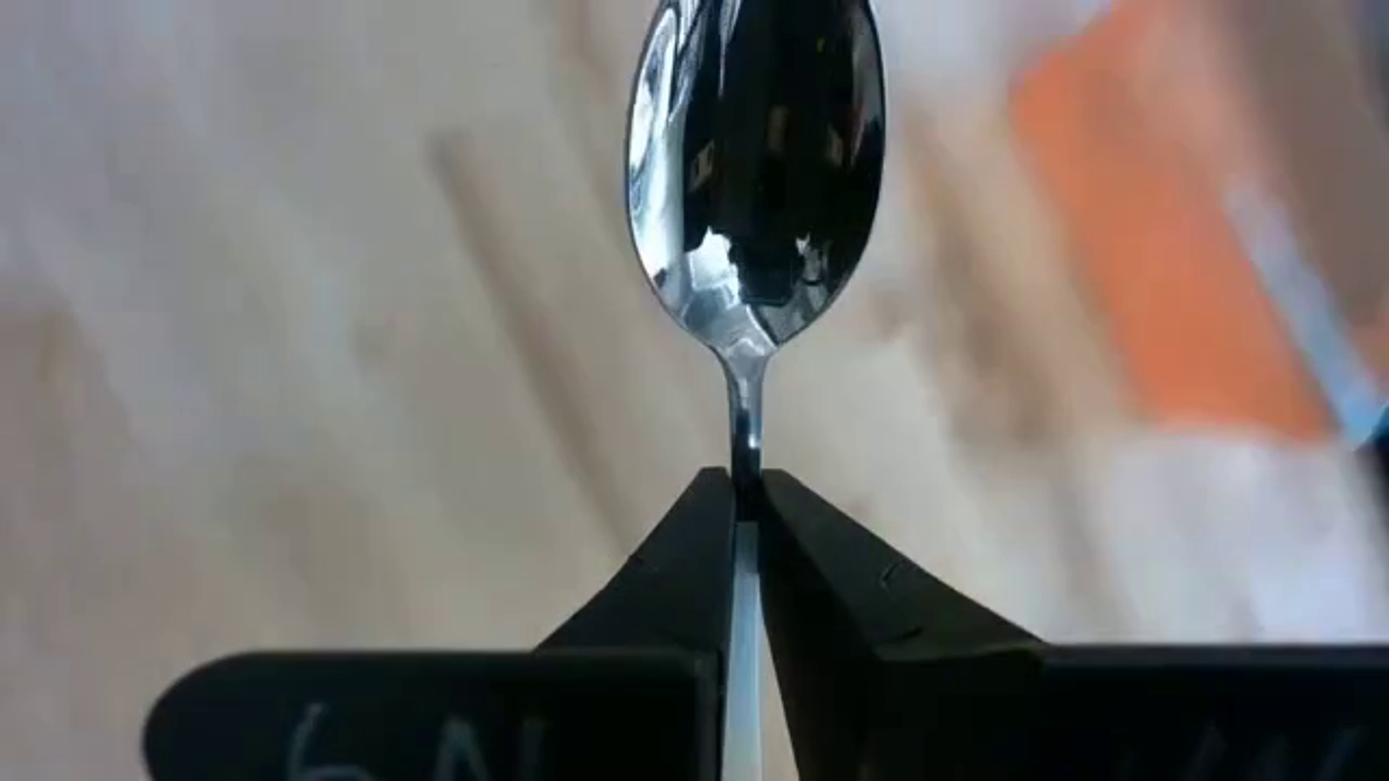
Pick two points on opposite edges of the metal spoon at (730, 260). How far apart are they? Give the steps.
Physical size ≈ 3.2 cm
Edges: (641, 260), (858, 260)
Size in pixels = 858 − 641 = 217 px
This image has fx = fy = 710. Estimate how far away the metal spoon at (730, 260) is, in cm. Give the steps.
Distance = focal length × physical size / size in pixels = 710 × 3.2 / 217 = 10.5 cm
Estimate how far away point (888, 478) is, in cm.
24.5
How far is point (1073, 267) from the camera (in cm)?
29.2
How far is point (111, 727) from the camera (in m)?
0.153
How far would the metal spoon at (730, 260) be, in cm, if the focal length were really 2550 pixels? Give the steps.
Distance = focal length × physical size / size in pixels = 2550 × 3.2 / 217 = 37.6 cm
